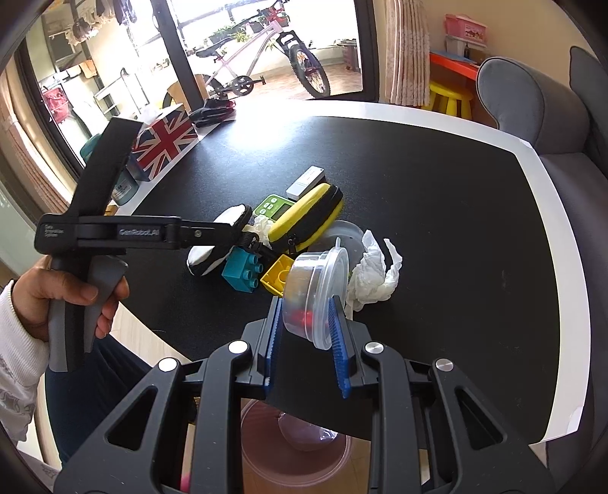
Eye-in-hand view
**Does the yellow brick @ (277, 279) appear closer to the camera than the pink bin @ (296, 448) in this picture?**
Yes

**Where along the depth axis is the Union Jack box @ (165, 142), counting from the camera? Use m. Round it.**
Roughly 0.40 m

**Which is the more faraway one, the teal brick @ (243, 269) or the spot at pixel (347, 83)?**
The spot at pixel (347, 83)

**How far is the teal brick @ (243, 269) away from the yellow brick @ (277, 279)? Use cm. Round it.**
Roughly 3 cm

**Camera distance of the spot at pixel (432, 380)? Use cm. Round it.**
Roughly 6 cm

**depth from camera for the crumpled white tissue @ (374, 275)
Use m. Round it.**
Roughly 0.16 m

